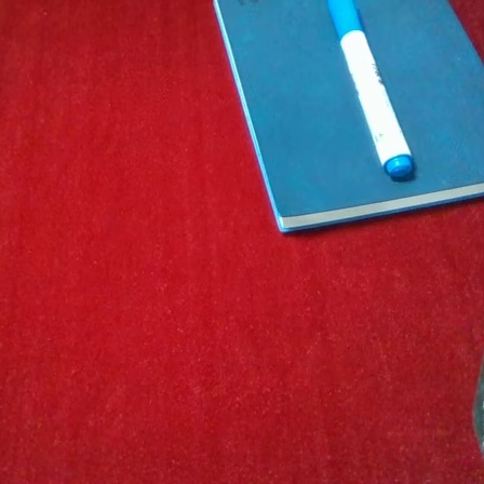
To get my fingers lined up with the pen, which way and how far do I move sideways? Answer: 114 millimeters to the right
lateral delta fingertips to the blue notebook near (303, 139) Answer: 75 millimeters to the right
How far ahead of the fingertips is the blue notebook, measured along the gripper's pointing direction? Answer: 287 millimeters
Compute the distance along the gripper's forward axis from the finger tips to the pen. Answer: 298 millimeters
